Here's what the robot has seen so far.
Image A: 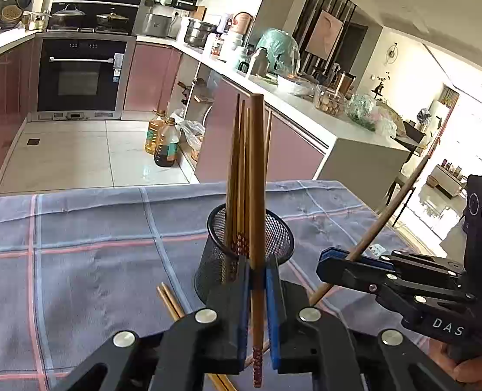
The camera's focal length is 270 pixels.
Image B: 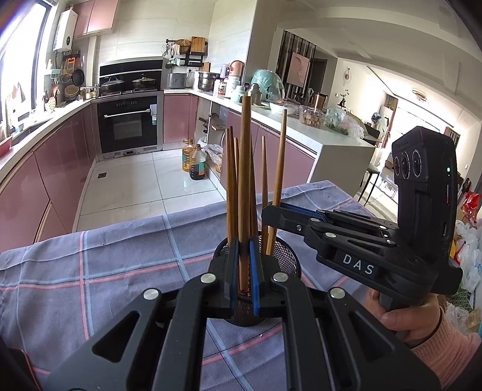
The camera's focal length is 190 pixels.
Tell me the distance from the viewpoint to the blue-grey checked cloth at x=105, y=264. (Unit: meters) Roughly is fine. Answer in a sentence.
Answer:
It's about 0.2 metres away.
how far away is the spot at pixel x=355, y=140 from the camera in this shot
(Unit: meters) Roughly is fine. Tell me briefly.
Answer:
0.9 metres from the camera.
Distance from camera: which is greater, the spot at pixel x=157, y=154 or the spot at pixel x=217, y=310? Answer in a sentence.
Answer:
That would be the spot at pixel x=157, y=154.
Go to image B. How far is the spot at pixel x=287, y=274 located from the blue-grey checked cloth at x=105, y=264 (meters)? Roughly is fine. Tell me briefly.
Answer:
Best guess: 0.3 metres.
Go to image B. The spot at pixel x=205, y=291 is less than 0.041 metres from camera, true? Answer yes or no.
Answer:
No
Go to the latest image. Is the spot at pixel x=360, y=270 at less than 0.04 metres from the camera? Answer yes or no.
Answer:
No
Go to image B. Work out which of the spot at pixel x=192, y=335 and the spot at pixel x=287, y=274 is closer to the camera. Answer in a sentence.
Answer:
The spot at pixel x=192, y=335 sits closer.
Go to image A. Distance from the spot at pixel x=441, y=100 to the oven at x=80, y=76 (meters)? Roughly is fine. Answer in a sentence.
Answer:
It's about 7.5 metres.
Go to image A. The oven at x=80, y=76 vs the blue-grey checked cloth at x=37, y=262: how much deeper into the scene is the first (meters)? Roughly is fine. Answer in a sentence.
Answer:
I'd say 1.5 metres.
